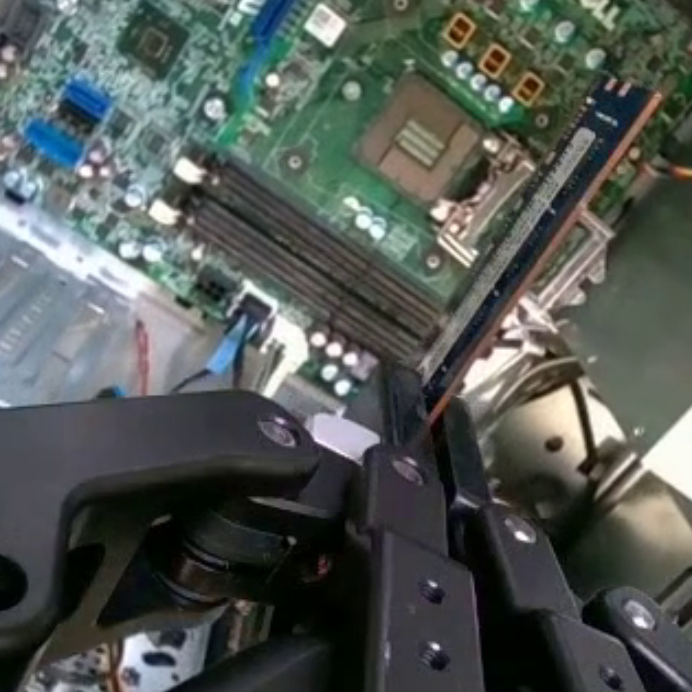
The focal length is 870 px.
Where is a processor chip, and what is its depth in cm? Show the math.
Position in the image: (420, 141)
Edges: (391, 180), (450, 99)
Apparent size = √((450 - 391)² + (180 - 99)²) = 100 px
Physical size ≈ 4.1 cm
Distance from the camera = focal length · physical size / apparent size = 870 · 4.1 / 100 = 35.7 cm
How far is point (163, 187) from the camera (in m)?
0.361
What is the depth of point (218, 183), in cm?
36.8
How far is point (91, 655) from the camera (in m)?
0.407
